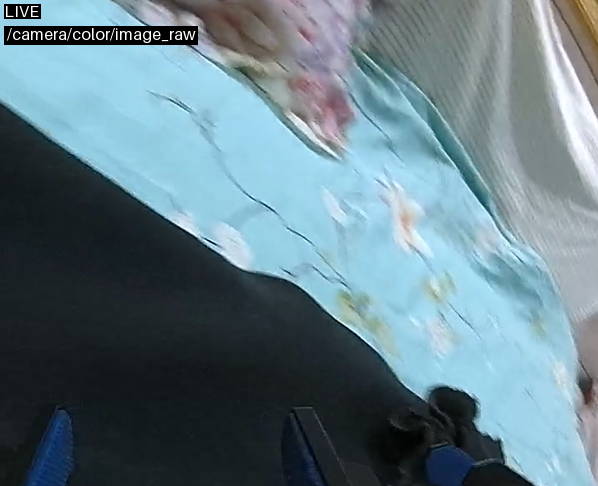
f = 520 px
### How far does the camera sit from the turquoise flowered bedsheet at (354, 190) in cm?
approx. 52.0 cm

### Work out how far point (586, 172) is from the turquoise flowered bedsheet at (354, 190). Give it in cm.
approx. 59.7 cm

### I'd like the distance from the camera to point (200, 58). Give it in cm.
approx. 39.7 cm

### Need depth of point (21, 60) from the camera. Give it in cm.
approx. 23.2 cm

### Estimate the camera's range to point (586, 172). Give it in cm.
approx. 85.3 cm

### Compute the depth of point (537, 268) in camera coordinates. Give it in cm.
approx. 86.7 cm

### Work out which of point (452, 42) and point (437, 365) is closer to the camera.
point (437, 365)

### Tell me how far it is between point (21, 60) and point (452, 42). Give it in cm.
approx. 55.5 cm

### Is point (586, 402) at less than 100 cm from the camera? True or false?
false

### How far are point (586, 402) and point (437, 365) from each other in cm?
approx. 152.7 cm

